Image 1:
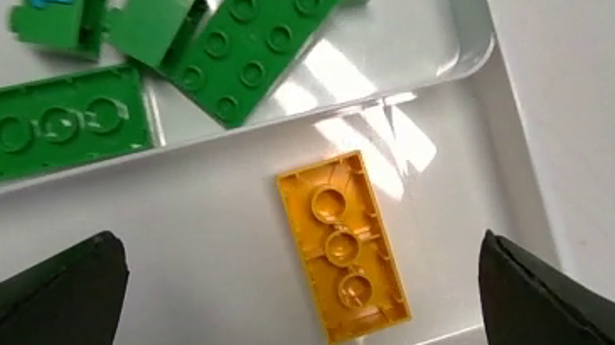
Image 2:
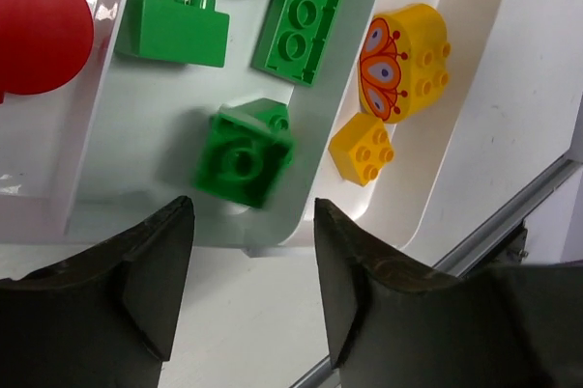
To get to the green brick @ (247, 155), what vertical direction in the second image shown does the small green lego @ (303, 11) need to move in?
down

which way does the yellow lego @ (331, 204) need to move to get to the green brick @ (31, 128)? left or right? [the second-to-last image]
left

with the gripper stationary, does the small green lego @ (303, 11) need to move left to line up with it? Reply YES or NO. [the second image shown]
YES

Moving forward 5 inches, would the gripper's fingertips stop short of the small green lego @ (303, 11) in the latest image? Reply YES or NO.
NO

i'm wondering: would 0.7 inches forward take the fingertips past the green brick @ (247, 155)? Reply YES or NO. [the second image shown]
NO

